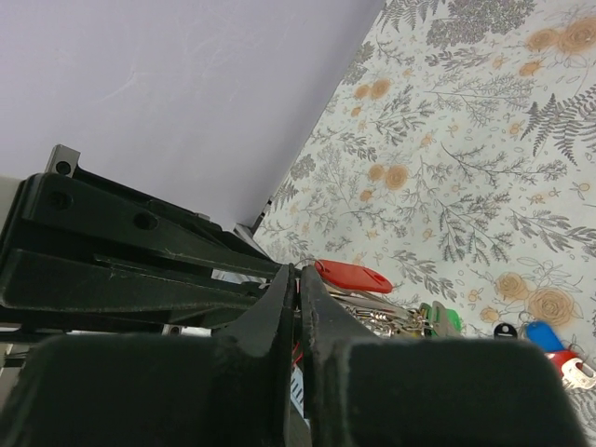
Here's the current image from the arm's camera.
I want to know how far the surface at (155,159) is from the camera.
66.4 centimeters, roughly.
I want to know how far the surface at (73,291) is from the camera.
13.9 centimeters, roughly.
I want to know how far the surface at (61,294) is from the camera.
13.7 centimeters, roughly.
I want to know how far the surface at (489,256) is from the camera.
41.2 centimeters, roughly.
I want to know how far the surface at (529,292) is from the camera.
37.3 centimeters, roughly.
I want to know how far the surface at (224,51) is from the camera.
64.3 centimeters, roughly.
